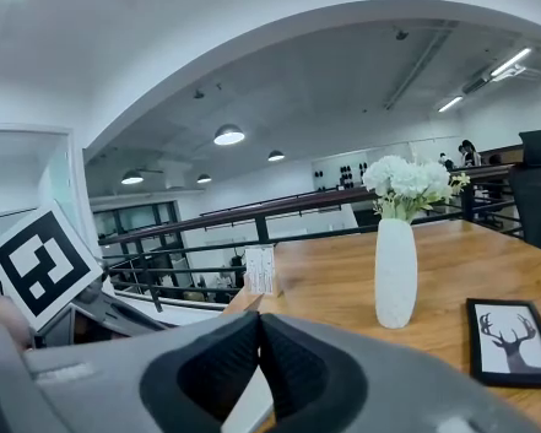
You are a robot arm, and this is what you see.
i need the depth for the spot at pixel (126, 88)
4.3 ft.

Depth to the spot at pixel (409, 123), please.
15.5 ft.

How far into the scene is the spot at pixel (222, 85), counting from the camera?
9.6 ft.

Depth to the spot at pixel (259, 308), please.
1.5 ft.

